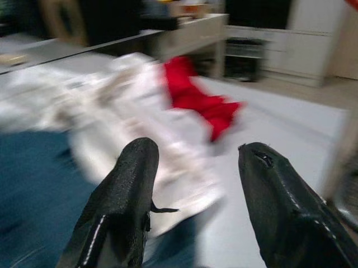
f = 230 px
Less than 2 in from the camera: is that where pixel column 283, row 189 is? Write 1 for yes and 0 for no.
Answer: 0
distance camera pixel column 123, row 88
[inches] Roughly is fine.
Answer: 11 in
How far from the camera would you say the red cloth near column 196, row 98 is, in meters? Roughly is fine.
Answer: 0.31 m
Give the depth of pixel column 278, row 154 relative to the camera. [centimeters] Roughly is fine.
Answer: 8 cm
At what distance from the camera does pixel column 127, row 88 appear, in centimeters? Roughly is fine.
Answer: 27 cm
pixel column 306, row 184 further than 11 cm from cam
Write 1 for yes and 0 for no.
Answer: 0
